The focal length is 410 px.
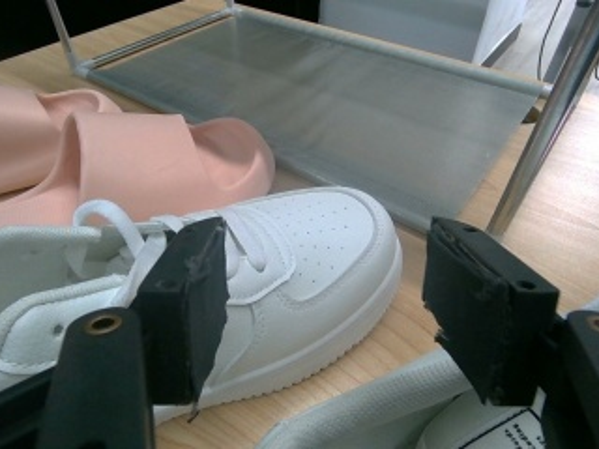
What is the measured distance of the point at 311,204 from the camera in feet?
0.726

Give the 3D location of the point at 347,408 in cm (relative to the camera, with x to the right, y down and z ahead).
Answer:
(1.5, 5.6, 12.5)

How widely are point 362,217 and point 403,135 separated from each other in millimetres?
181

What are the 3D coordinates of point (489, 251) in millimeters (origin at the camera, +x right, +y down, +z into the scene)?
(39, 6, 83)

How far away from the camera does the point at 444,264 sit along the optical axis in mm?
90

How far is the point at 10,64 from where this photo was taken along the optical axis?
1.610 ft

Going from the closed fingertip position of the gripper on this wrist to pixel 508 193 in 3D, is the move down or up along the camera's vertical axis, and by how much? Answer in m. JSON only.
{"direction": "up", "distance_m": 0.023}

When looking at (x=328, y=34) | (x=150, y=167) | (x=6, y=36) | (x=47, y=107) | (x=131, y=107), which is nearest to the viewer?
(x=150, y=167)

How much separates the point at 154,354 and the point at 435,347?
19.1 centimetres

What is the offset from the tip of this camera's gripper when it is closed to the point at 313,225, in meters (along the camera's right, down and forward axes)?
(0.001, -0.006, 0.094)

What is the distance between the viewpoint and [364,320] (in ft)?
0.699

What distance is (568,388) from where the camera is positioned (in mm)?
65

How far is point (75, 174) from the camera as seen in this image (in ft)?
0.907

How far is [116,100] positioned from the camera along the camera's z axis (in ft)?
1.398

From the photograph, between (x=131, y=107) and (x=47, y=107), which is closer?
(x=47, y=107)

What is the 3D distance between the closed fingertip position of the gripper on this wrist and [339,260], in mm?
85

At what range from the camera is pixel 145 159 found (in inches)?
9.48

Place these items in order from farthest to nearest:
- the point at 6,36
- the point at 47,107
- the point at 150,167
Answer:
the point at 6,36, the point at 47,107, the point at 150,167

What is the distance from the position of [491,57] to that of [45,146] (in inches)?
78.06

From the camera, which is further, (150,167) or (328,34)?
(328,34)

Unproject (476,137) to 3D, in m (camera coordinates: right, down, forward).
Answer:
(0.158, -0.078, 0.366)

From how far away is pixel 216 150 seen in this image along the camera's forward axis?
0.315m

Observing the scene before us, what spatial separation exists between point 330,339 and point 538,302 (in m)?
0.141

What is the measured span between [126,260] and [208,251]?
11.5 cm

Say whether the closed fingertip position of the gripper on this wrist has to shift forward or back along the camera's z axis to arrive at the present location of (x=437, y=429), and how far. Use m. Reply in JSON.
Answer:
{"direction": "forward", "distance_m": 0.039}

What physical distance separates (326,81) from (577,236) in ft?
0.924

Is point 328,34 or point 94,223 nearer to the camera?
point 94,223
